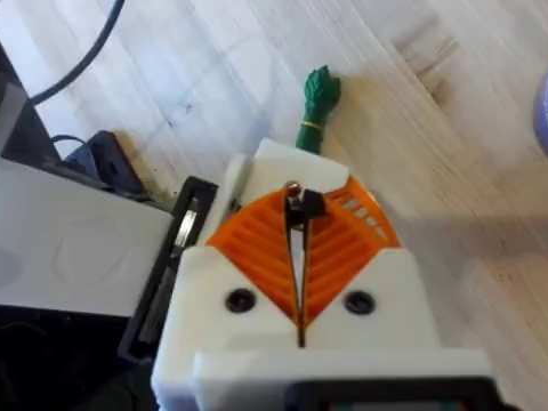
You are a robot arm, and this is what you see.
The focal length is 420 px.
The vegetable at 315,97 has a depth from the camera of 39 centimeters.
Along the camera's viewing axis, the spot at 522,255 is 35 centimeters out.
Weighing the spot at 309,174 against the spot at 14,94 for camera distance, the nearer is the spot at 14,94.
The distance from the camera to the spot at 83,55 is 50 centimeters.
